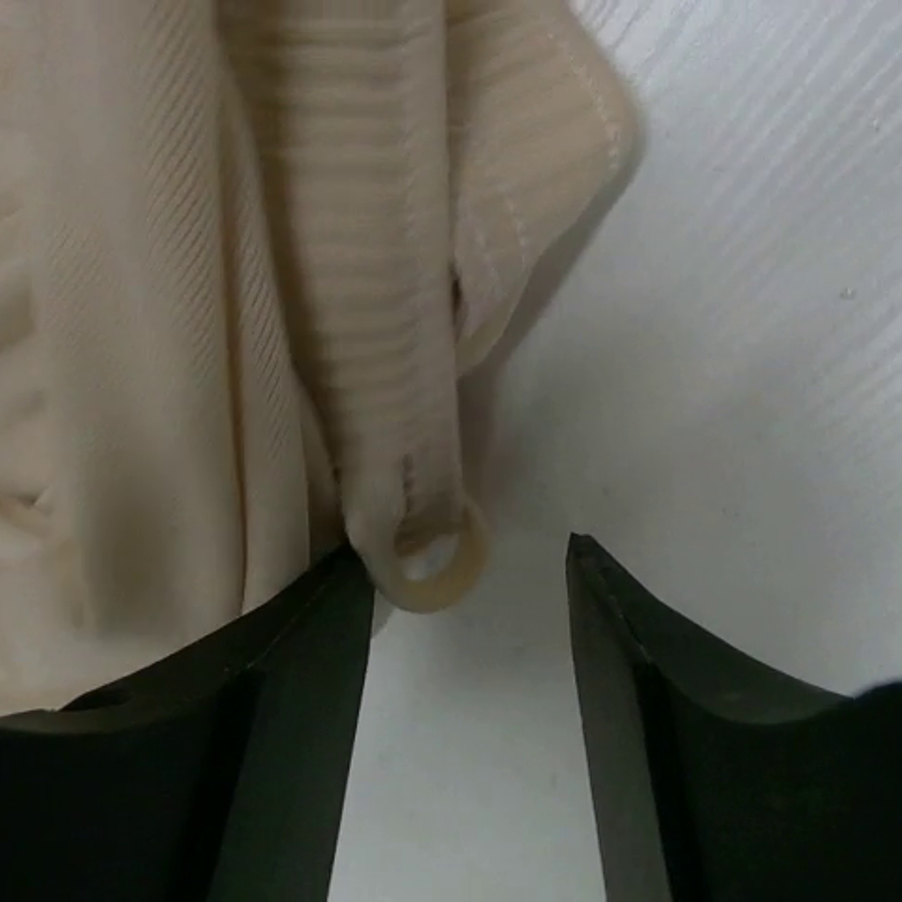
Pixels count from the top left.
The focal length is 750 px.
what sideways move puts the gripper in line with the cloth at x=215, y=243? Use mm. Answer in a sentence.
It comes to 37 millimeters to the left.

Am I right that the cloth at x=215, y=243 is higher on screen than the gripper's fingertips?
Yes.

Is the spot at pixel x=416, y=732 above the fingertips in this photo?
No.

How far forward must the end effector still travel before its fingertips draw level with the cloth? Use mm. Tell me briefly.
Close to 15 millimeters.

